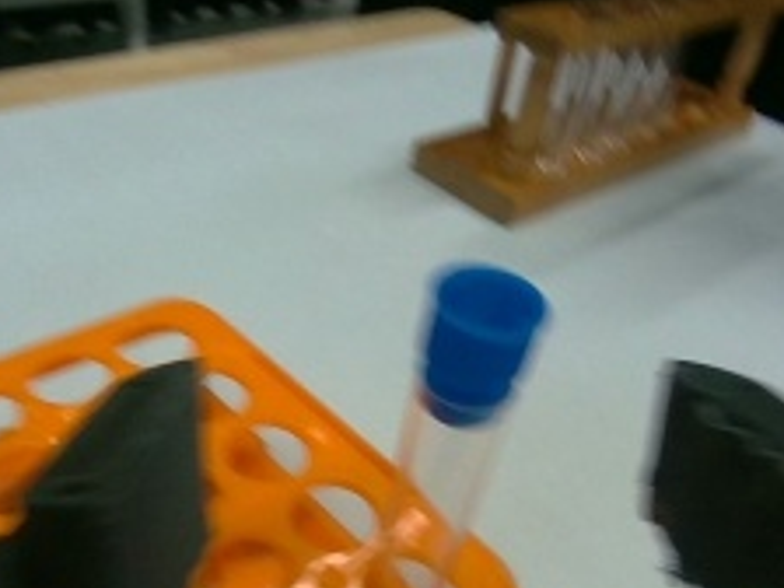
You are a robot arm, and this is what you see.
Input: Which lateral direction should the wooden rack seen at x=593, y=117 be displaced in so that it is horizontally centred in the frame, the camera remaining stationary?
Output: left
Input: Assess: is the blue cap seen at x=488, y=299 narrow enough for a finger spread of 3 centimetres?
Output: Yep.
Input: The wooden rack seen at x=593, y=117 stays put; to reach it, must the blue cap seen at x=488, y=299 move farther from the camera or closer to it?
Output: farther
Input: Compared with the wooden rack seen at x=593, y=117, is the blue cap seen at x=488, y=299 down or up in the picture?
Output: down
